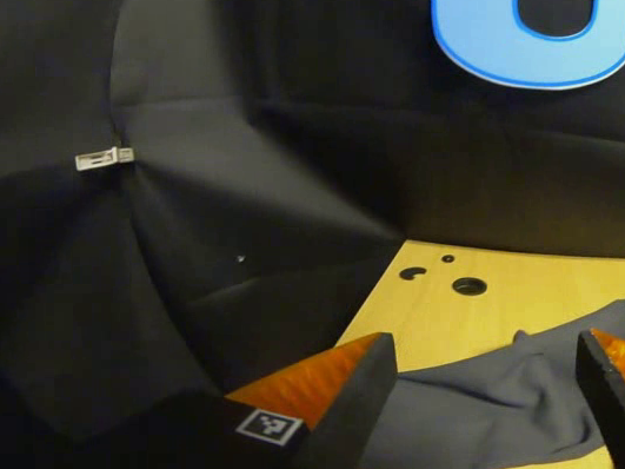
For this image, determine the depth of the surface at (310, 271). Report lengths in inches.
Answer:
26.6 inches.
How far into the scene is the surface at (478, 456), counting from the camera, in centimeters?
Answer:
26.5 centimeters.
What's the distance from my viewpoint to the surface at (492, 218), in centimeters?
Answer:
54.8 centimeters.
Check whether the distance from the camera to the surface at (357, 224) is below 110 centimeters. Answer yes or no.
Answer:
Yes.
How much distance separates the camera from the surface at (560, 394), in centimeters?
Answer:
29.9 centimeters.
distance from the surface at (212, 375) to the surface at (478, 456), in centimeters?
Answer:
52.6 centimeters.
